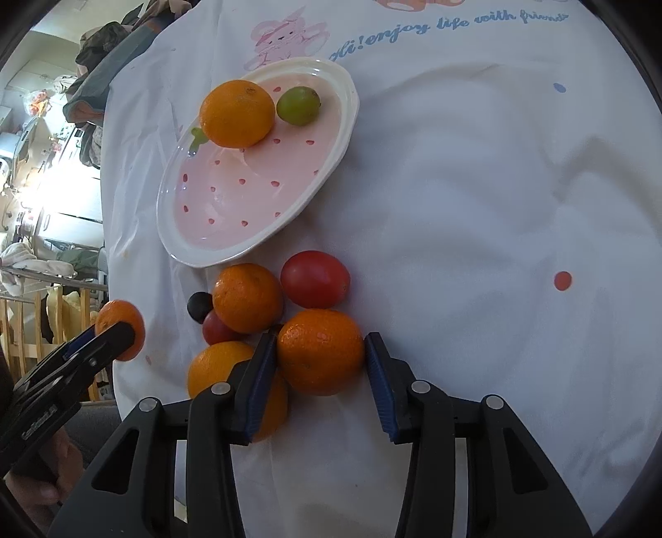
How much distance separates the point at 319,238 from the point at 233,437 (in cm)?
11.1

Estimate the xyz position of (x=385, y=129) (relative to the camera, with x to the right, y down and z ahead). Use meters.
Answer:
(0.039, -0.088, 0.133)

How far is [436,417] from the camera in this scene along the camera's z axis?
6.1 centimetres

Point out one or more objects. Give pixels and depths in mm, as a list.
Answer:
- pink plate [331,166]: 123 mm
- dark grape [200,306]: 170 mm
- smaller red tomato [217,329]: 152 mm
- green grape [298,106]: 153 mm
- bigger orange [215,368]: 123 mm

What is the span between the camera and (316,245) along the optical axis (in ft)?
0.48

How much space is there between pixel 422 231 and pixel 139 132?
453mm

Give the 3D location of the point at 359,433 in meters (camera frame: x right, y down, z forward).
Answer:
(0.020, 0.081, 0.111)

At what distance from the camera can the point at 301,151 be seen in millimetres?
169

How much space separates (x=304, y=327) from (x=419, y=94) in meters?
0.15

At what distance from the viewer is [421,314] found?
111mm

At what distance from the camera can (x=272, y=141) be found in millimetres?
184

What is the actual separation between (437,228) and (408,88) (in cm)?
10.0

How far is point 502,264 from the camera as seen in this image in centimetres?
9.5

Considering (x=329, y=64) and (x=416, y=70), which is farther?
(x=329, y=64)

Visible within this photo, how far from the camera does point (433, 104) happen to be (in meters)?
0.12

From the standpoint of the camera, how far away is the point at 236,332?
15.0 cm

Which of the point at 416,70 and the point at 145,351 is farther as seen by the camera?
the point at 145,351

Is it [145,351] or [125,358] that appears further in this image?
[145,351]
